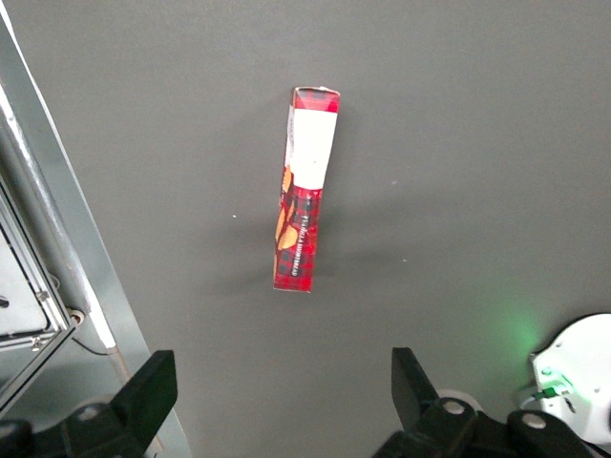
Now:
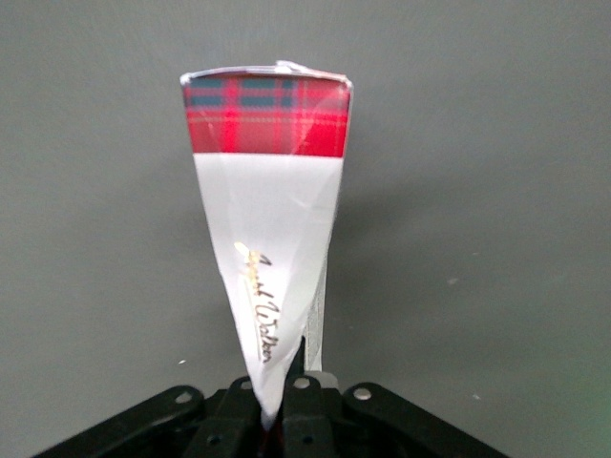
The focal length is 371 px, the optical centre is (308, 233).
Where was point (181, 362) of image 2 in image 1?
[234, 216]
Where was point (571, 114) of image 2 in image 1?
[463, 92]
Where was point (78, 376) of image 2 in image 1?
[173, 218]
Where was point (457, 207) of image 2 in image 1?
[399, 138]
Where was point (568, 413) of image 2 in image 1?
[458, 278]
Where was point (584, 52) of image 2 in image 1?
[469, 59]
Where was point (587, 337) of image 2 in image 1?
[470, 228]
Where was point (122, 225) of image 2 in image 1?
[214, 127]
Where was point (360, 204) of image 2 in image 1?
[345, 130]
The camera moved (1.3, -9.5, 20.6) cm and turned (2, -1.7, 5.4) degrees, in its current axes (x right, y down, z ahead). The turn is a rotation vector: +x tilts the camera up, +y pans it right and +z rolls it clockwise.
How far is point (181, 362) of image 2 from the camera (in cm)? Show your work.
Same point in image 1: (234, 216)
Lens distortion: small
With the camera's turn undone = (234, 216) rotated by (-2, 1.7, -5.4) degrees = (245, 235)
Parallax in y = 235 - 362 = -127 px
Pixels from centre = 235 - 233 = 2 px
Depth = (focal length * move down - pixels from centre * move ahead) / parallax = (371 * (-9.5) - 2 * 20.6) / (-127) = (-3524.5 - 41.2) / (-127) = -3565.7 / (-127) = 28.1 cm
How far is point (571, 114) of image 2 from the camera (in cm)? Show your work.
Same point in image 1: (463, 92)
Lens distortion: small
With the camera's turn undone = (463, 92) rotated by (-2, 1.7, -5.4) degrees = (460, 91)
Parallax in x = 460 - 571 = -111 px
Pixels from centre = 460 - 308 = 152 px
Depth = (focal length * move right - pixels from centre * move ahead) / parallax = (371 * 1.3 - 152 * 20.6) / (-111) = (482.3 - 3131.2) / (-111) = -2648.9 / (-111) = 23.9 cm
